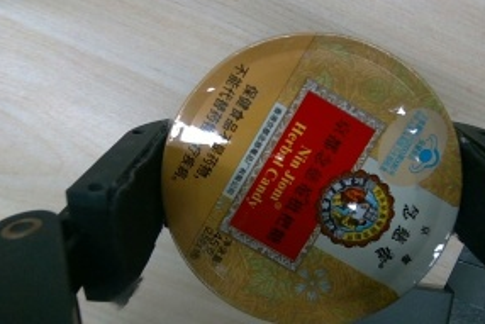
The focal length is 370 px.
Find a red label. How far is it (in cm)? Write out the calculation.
Position in the image: (326, 138)
Edge pixels: (261, 241), (341, 111)
Size in the image = sqrt((341 - 261)^2 + (241 - 111)^2) = 153 px
Real size: about 3.0 cm
Distance from the camera = focal length * real size / size in the image = 370 * 3.0 / 153 = 7.3 cm
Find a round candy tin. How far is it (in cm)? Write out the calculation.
Position in the image: (312, 168)
Edge pixels: (163, 178), (460, 178)
Size in the image = 460 - 163 = 297 px
Real size: about 6.0 cm
Distance from the camera = focal length * real size / size in the image = 370 * 6.0 / 297 = 7.5 cm
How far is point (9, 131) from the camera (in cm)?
14.8
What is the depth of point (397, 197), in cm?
7.4
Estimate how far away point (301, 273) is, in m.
0.07
